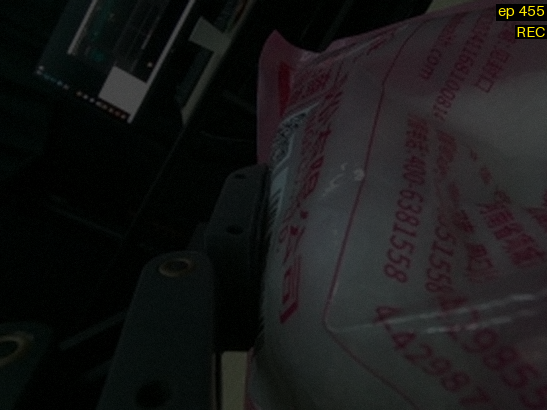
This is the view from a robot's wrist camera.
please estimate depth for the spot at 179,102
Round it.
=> 5 ft
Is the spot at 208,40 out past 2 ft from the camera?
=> Yes
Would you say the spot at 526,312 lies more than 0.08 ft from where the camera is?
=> Yes
